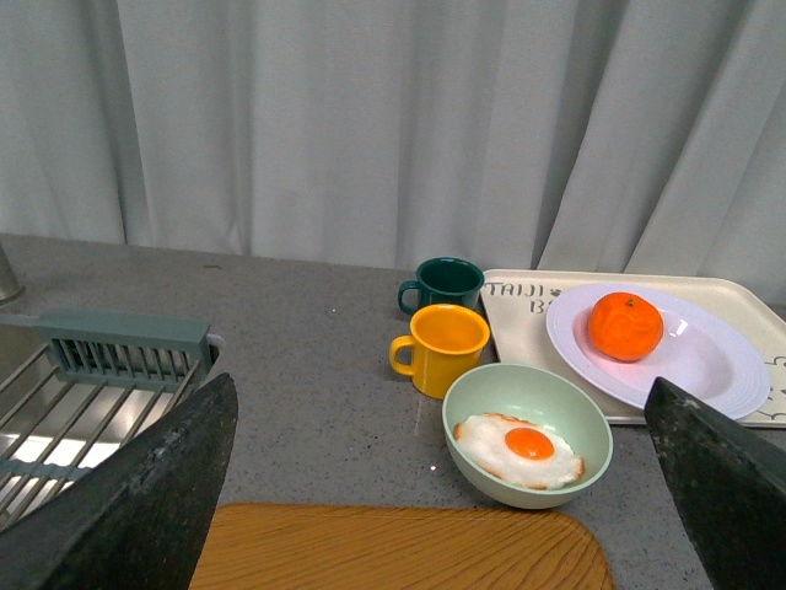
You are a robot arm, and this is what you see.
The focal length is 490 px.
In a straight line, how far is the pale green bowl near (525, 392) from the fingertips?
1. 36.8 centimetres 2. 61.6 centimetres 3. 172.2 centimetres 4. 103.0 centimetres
1
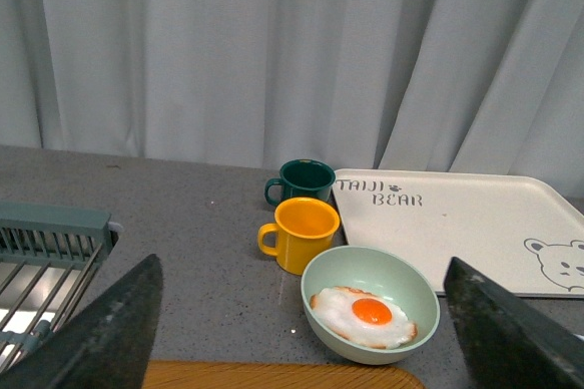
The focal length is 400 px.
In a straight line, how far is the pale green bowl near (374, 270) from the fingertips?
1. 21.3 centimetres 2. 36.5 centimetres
2
